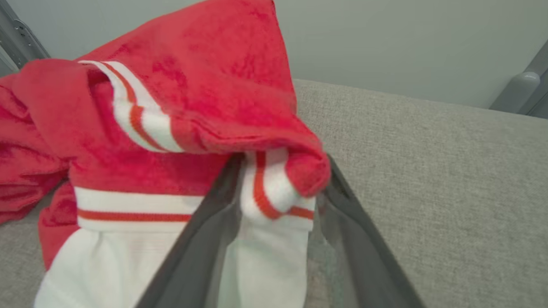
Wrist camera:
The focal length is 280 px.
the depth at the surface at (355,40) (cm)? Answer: Depth: 43 centimeters.
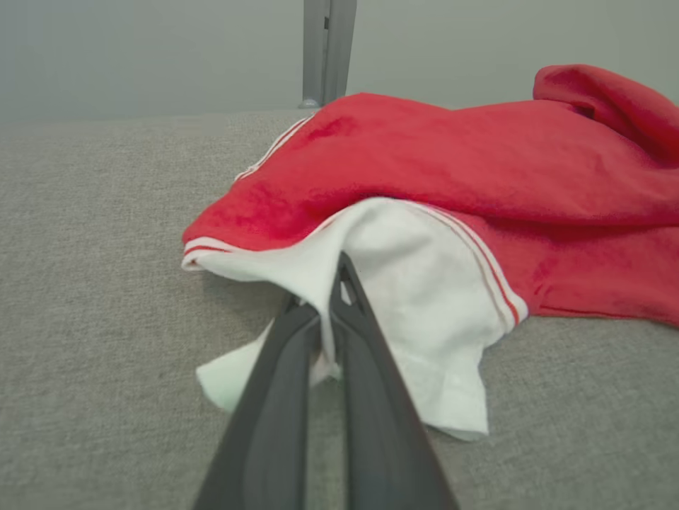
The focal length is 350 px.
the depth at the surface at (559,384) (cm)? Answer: Depth: 14 centimeters.
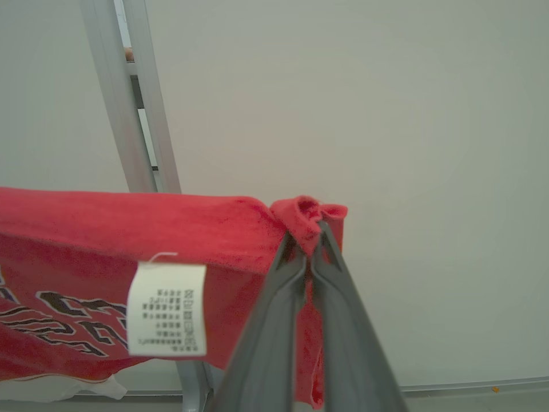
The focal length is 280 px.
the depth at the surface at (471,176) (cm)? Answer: Depth: 44 centimeters.
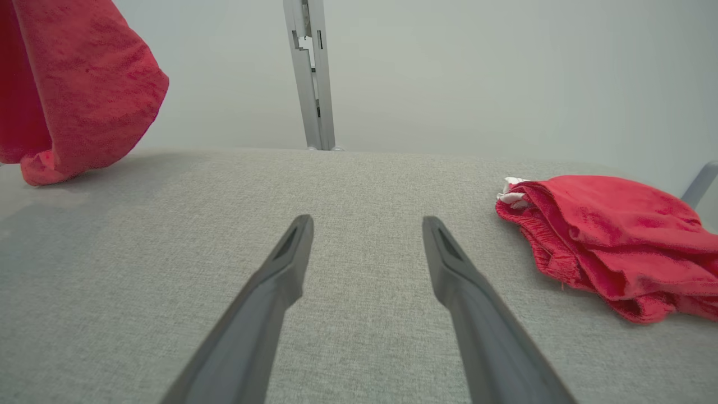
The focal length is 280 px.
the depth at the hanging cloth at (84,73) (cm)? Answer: Depth: 27 centimeters.
